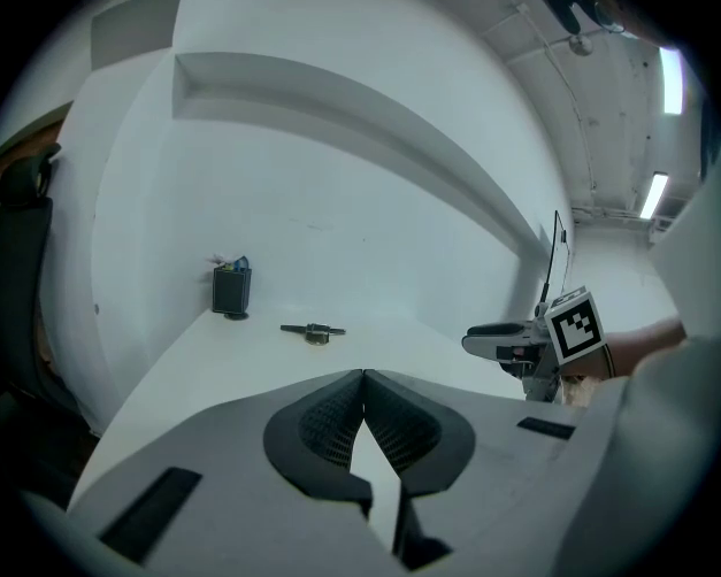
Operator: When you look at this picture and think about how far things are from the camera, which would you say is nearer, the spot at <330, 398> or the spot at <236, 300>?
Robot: the spot at <330, 398>
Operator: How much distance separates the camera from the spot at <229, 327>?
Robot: about 38.3 cm
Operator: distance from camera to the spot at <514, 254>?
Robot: about 119.3 cm
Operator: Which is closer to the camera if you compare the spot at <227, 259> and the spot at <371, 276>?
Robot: the spot at <227, 259>
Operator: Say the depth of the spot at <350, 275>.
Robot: about 65.1 cm
